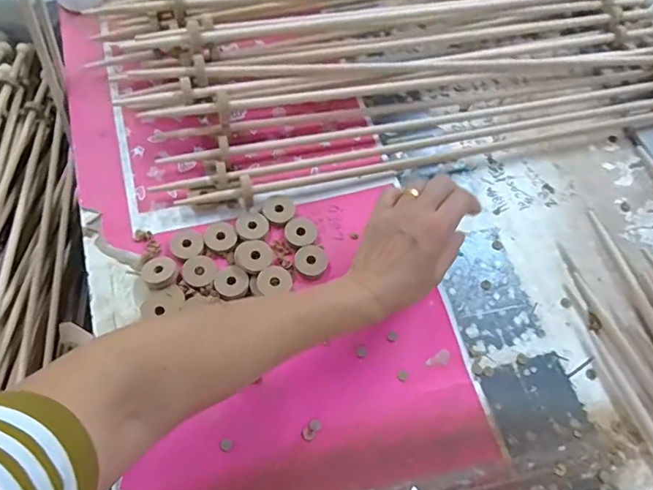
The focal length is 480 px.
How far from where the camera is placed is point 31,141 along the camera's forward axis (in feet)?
2.15

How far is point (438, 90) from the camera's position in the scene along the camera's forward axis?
64.4cm

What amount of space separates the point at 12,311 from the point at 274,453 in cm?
39.6

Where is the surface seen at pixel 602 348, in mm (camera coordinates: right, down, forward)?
(278, 107, 505)

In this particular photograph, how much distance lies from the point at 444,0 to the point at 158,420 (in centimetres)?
65.5

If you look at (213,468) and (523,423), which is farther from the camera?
(523,423)

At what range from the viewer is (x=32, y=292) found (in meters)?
0.59

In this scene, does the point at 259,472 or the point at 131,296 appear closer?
the point at 259,472

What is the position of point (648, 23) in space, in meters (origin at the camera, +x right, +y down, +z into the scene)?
(0.411, -0.281, 0.691)

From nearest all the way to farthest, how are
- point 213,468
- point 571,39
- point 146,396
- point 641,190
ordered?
point 146,396 < point 213,468 < point 641,190 < point 571,39

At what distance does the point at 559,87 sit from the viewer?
66.7cm

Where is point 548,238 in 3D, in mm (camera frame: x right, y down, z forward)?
(245, -5, 563)

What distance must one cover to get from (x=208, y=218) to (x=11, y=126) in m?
0.35

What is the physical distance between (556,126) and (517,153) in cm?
6.5

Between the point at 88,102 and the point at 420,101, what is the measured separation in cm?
40.5

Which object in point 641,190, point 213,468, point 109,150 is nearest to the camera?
point 213,468

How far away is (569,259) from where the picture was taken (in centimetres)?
55.0

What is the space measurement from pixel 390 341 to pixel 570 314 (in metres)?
0.20

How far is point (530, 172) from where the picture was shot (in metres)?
0.60

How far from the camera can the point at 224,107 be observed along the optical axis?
52.5 cm

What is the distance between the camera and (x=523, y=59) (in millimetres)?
679

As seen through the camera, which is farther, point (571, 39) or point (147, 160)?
point (571, 39)

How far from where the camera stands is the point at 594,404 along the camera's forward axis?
1.554 feet
